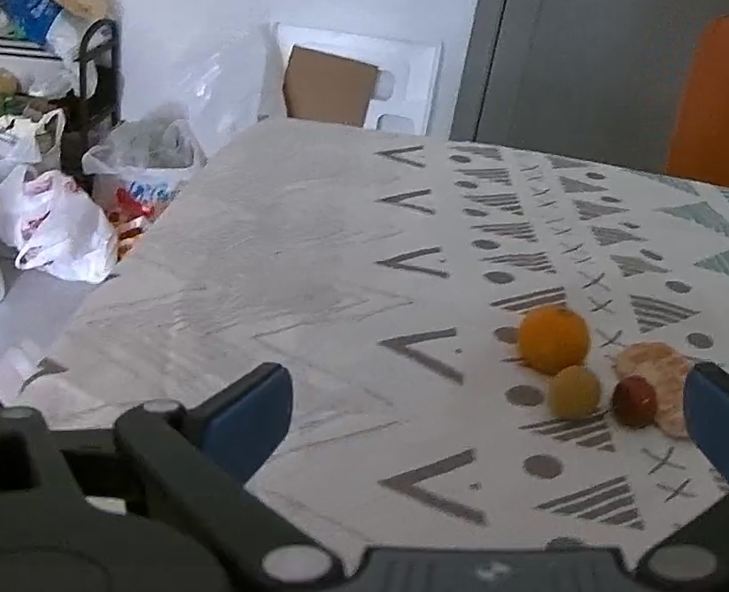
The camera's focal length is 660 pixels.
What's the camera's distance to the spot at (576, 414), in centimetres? approximately 30.5 centimetres
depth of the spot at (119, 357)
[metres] approximately 0.309 metres
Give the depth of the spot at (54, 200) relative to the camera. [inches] approximately 54.5 inches
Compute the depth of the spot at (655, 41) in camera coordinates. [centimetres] approximately 158.4 centimetres
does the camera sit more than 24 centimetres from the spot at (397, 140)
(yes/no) yes
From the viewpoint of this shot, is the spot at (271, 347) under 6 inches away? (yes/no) no
